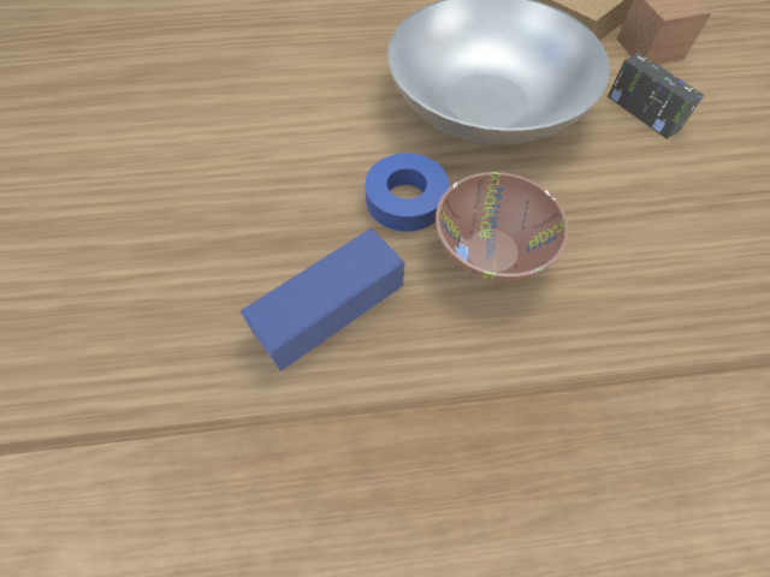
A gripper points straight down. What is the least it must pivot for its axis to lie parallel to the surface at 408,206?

90 deg

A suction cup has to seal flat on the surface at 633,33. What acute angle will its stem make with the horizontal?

0 deg

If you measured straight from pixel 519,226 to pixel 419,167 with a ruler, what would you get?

0.093 m

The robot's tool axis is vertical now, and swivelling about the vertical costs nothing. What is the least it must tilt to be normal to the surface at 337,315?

89 deg

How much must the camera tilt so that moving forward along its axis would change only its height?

30 deg

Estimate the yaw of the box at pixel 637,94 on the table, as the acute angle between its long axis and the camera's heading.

34 deg

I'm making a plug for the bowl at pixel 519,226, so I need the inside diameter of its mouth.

0.087 m

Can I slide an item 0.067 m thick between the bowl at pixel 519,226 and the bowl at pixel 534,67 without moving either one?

nope

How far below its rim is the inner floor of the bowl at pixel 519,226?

0.036 m

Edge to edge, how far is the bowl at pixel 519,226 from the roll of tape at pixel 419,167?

0.012 m

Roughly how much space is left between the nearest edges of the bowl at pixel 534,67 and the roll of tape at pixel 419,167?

0.026 m

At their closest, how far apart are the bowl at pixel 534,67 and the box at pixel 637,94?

0.025 m

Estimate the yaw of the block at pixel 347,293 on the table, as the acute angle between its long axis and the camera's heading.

52 deg

